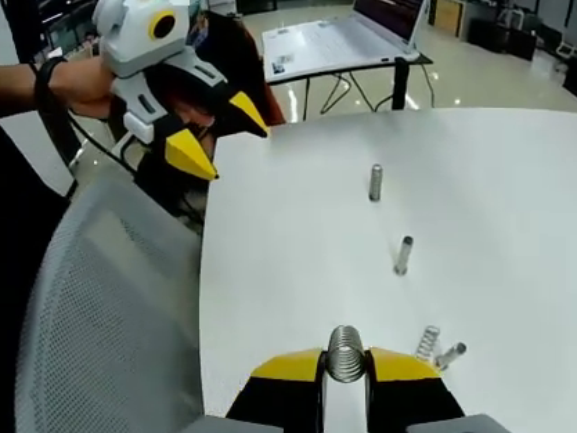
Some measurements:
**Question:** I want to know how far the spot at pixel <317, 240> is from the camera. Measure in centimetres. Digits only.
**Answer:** 37

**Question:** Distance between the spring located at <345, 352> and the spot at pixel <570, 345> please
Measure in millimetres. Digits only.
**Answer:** 327

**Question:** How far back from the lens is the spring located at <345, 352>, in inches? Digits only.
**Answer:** 4

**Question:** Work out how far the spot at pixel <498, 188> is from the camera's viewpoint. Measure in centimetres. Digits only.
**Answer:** 38

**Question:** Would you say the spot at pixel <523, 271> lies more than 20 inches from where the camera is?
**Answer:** no

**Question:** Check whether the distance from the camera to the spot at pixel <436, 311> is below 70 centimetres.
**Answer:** yes

